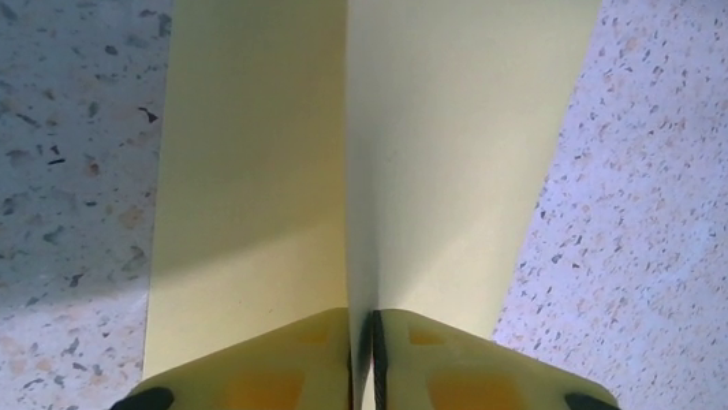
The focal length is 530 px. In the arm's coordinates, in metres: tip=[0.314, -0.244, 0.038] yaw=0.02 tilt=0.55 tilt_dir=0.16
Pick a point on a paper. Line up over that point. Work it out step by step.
Paper: at (272, 100)
Spot straight below the gripper: (303, 253)
Error right in the picture ≈ -0.004 m
Error up in the picture ≈ 0.036 m
Picture right, in the arm's axes = (cos(yaw), sin(yaw)) = (cos(0.02), sin(0.02)) = (1.000, 0.020)
Picture up, in the arm's axes = (-sin(yaw), cos(yaw)) = (-0.020, 1.000)
Move = error right × picture right + error up × picture up = -0.004 × (1.000, 0.020) + 0.036 × (-0.020, 1.000) = (-0.005, 0.036) m
New position = tip + move = (0.314, -0.244) + (-0.005, 0.036) = (0.309, -0.208) m
Distance to move = √((-0.005)² + 0.036²) = 0.036 m
Lined up before the move (within 0.02 m)? 0.036 ≥ 0.02, so no
